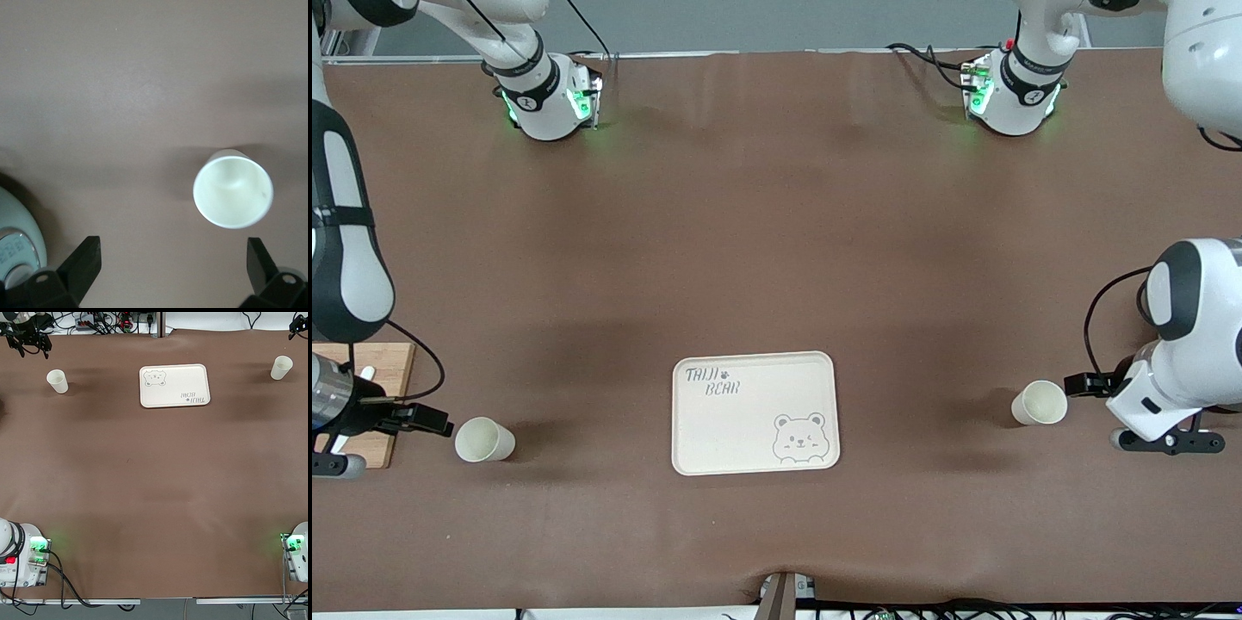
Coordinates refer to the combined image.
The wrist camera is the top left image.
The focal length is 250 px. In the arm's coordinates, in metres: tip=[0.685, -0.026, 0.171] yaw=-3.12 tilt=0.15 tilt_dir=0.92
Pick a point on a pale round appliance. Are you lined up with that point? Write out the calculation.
Pale round appliance: at (4, 233)
Going straight down, the gripper lands at: (193, 176)
Gap right in the picture ~ -0.227 m
Gap up in the picture ~ -0.055 m
Picture right, in the arm's axes = (cos(yaw), sin(yaw)) = (cos(-3.12), sin(-3.12)) = (-1.000, -0.022)
Picture up, in the arm's axes = (-sin(yaw), cos(yaw)) = (0.022, -1.000)
Move = gap right * picture right + gap up * picture up = -0.227 * (-1.000, -0.022) + (-0.055) * (0.022, -1.000) = (0.226, 0.060) m
Goal = tip + move = (0.685, -0.026) + (0.226, 0.060) = (0.911, 0.034) m
Length of the move = sqrt(0.226**2 + 0.060**2) = 0.234 m
Lined up (within 0.02 m)? 0.234 >= 0.02, so no
